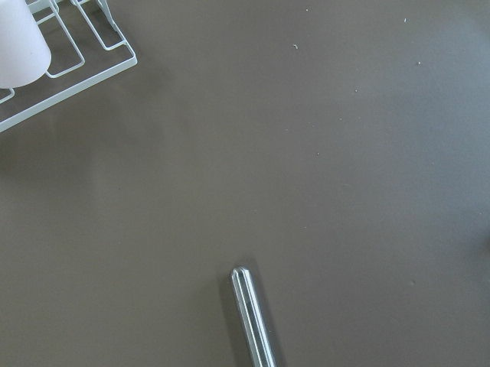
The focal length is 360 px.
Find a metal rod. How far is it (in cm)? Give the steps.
Pixel: (249, 309)
Edge pixels: (242, 321), (261, 315)
Size in the image = √((261 - 242)² + (321 - 315)²) = 20 px
Actual size ≈ 2.1 cm
Depth = focal length · actual size / size in the image = 360 · 2.1 / 20 = 37.8 cm
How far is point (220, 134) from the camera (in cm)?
43.6
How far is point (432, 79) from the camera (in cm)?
49.5
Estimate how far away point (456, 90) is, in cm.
49.5
